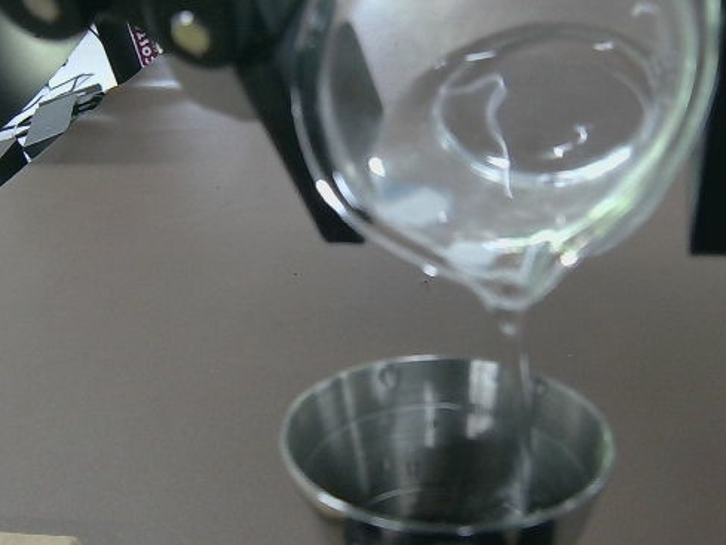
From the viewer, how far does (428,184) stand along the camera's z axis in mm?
115

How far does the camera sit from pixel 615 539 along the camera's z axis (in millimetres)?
296

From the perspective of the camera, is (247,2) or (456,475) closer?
(247,2)

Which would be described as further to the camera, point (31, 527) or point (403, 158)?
point (31, 527)

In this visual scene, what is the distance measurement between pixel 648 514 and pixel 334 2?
281 millimetres

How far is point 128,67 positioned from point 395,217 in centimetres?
93.5

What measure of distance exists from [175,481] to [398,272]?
0.20 metres

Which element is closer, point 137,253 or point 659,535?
point 659,535

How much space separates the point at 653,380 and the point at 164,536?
0.856 ft

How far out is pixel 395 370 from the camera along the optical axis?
122 millimetres

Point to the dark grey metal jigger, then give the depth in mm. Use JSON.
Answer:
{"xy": [449, 475], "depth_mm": 124}

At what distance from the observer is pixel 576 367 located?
381 mm

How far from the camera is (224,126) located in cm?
73.8

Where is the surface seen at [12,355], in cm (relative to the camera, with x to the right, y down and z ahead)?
(-23.2, 5.5, 46.3)

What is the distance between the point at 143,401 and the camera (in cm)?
40.9

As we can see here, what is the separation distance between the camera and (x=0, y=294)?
1.731 feet

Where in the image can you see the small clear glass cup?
(517, 100)

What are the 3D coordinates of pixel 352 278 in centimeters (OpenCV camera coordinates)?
(-0.7, 0.4, 48.1)

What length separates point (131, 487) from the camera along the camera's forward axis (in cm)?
35.8
